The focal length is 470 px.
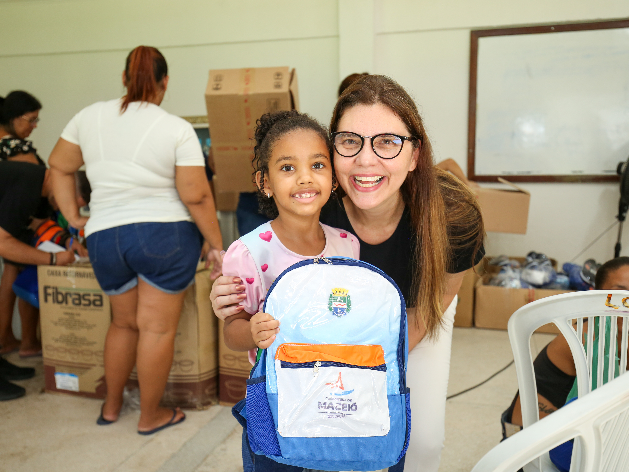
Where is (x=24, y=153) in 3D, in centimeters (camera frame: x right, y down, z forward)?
(-160, -45, 258)

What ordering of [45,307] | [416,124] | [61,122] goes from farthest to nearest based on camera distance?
[61,122]
[45,307]
[416,124]

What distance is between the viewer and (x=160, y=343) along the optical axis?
205cm

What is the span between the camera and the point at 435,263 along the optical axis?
4.13 feet

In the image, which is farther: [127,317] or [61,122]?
[61,122]

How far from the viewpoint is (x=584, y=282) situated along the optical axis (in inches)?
128

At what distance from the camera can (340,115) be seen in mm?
1281

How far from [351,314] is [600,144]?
3.49m

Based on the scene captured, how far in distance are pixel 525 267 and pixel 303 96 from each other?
2.24 m

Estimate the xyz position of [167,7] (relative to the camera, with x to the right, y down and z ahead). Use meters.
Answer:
(-1.26, -1.96, 4.01)

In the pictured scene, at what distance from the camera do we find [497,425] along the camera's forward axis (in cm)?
212

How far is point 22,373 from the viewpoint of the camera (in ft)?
8.75

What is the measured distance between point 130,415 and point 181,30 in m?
3.18

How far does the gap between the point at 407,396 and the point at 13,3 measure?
16.3 feet

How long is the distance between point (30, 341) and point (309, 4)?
3.23 m

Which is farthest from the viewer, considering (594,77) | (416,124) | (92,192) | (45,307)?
(594,77)

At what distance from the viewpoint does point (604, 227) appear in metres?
3.71

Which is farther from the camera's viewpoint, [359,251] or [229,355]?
[229,355]

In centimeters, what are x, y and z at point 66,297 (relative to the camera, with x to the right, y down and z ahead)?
(-126, 31, 238)

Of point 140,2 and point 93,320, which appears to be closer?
point 93,320

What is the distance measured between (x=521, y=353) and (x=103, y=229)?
1.64m

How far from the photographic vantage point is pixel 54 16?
419cm

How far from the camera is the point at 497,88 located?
12.2 feet
